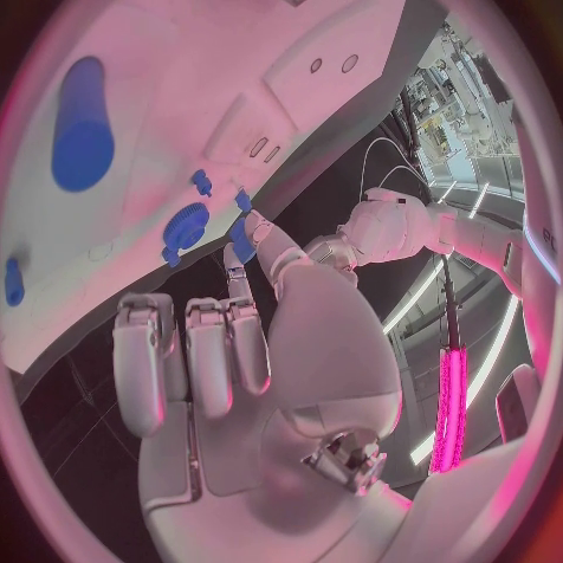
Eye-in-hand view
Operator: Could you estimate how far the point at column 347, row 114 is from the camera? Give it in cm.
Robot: 21.4 centimeters.
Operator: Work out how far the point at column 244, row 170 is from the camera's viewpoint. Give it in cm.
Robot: 18.2 centimeters.
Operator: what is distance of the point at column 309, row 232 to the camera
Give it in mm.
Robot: 859 millimeters.
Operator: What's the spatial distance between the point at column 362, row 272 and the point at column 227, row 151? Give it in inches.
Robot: 44.3 inches.
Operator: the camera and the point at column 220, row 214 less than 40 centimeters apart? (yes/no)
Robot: Yes.
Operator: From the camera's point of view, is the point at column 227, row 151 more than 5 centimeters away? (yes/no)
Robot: Yes.
